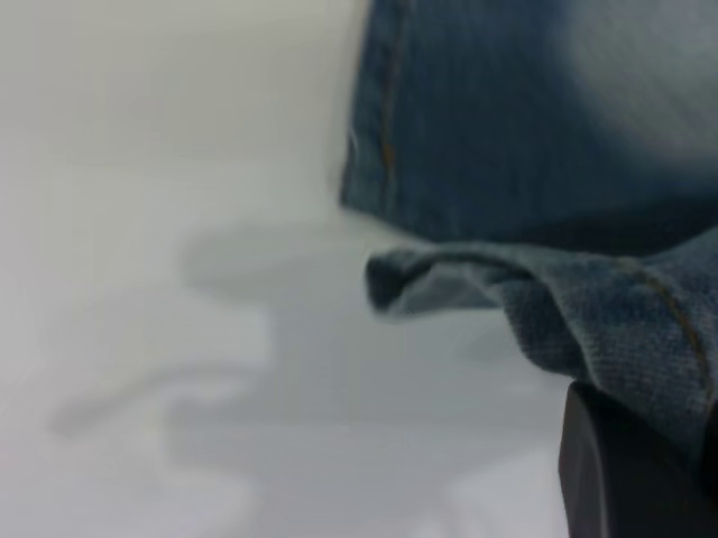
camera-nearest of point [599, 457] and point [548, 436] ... point [599, 457]
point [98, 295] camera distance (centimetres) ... 22.4
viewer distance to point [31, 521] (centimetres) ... 22.0
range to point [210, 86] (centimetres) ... 23.4
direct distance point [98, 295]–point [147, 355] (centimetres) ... 2.5
